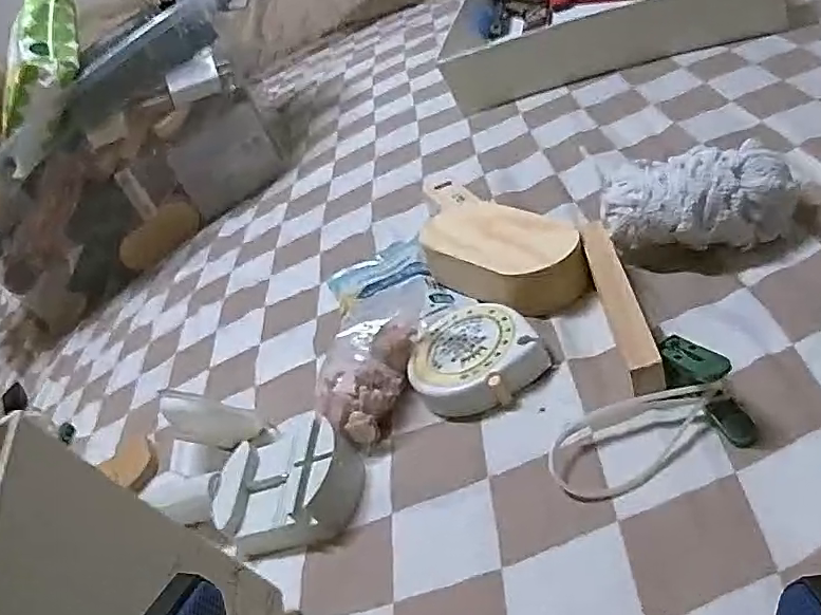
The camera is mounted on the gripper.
### In this image, is the white round gadget at (477, 355) narrower than 4 centimetres? (yes/no)
no

